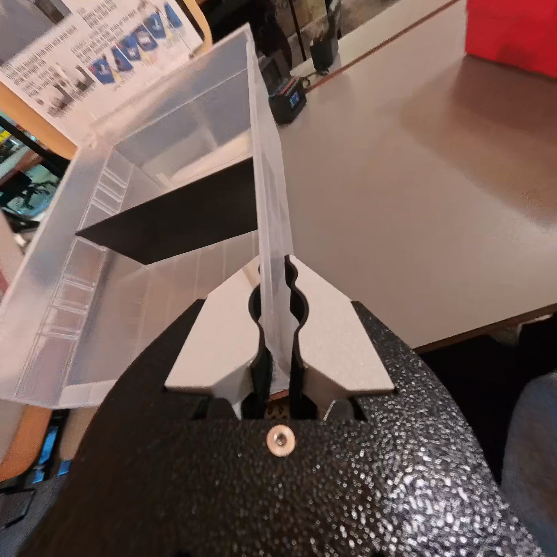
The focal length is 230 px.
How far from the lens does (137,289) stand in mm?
271

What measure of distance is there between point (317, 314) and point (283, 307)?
44 mm

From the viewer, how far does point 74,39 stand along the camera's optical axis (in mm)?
330

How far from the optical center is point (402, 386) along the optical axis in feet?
0.211

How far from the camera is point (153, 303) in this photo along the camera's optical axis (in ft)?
0.851

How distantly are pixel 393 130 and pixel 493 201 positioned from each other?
0.190 metres

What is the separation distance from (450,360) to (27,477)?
61.6 centimetres

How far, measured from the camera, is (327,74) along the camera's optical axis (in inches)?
20.96

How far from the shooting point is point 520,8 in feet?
0.885

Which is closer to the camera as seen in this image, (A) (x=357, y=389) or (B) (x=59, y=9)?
(A) (x=357, y=389)

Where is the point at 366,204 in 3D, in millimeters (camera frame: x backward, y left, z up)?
(-308, -116, 98)

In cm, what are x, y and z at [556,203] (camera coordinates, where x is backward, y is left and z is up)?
(-21.8, -25.9, 7.0)

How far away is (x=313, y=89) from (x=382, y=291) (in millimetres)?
527

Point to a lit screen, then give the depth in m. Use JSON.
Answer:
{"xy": [295, 97], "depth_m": 0.476}

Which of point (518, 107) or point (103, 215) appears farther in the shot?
point (518, 107)

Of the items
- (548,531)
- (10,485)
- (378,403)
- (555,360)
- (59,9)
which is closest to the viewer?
(378,403)

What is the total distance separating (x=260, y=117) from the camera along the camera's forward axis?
6.50 inches

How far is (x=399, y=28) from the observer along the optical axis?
1.650 feet
